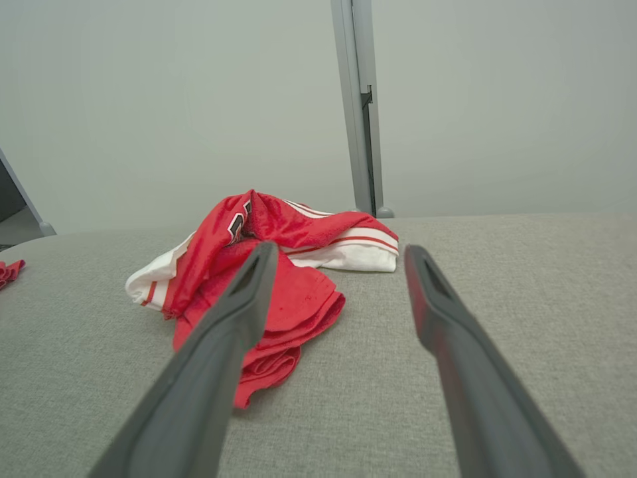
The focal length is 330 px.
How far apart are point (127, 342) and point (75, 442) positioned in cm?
8.3

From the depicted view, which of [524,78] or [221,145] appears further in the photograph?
[221,145]

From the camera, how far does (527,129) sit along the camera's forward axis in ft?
1.818

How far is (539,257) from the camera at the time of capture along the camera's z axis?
294 millimetres

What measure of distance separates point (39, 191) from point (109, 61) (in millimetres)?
503

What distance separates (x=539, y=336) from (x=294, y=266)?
0.204m

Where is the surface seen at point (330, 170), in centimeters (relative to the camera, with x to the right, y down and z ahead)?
(2.7, -14.8, 70.1)

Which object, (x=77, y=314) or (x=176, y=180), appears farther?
(x=176, y=180)

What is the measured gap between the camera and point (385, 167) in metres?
0.665

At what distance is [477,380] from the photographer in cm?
6.1

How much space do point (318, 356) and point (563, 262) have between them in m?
0.242

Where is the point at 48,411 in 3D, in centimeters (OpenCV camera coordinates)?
(-19.6, 12.5, 24.1)

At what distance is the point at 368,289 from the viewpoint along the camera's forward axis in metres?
0.290

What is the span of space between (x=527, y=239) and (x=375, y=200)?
0.411 metres

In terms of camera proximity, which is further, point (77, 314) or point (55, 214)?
point (55, 214)

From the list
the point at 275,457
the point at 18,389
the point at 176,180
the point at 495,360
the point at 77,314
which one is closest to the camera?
the point at 495,360

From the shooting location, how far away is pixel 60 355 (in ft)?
0.945

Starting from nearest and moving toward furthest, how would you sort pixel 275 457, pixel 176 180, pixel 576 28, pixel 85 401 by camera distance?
1. pixel 275 457
2. pixel 85 401
3. pixel 576 28
4. pixel 176 180

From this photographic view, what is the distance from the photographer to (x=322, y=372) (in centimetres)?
22.4

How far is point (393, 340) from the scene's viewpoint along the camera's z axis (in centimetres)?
23.6

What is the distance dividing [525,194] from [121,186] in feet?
3.154

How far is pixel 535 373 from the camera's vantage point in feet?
0.636

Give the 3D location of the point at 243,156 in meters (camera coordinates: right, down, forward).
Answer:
(-0.165, -0.185, 0.735)
